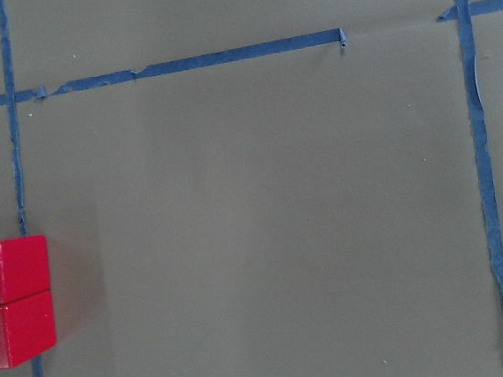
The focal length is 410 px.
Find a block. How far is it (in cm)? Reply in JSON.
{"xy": [26, 334], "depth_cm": 33.5}
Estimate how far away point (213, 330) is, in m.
0.339
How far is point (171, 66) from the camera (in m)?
0.350
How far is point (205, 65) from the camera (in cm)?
34.4
